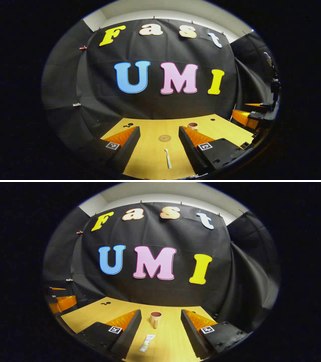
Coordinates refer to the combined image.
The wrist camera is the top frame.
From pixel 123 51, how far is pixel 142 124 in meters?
0.794

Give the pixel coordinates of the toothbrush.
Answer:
[168, 158]

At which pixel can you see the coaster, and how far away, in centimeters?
(165, 138), 47.0 centimeters

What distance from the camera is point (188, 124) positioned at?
1.700 ft

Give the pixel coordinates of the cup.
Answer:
[192,125]

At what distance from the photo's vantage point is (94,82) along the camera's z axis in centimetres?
60.8

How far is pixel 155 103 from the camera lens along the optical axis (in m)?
0.732

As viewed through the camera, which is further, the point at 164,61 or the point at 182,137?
the point at 164,61

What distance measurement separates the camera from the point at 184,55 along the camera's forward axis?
0.660m

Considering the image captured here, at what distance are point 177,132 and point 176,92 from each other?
1.310 ft

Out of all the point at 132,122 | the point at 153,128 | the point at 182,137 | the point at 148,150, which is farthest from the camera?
the point at 132,122

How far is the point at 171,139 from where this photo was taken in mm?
457

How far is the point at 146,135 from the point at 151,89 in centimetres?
43.6

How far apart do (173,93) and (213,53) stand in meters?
0.698

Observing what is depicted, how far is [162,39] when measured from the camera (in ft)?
2.037

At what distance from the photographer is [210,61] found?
0.664 meters

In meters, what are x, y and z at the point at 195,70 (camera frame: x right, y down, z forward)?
(0.336, -0.232, 0.684)

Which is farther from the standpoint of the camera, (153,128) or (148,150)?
(153,128)

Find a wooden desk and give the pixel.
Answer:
(225,129)

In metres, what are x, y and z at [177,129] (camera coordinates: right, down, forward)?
(0.146, 0.355, 0.575)

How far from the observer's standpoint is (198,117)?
2.486 ft
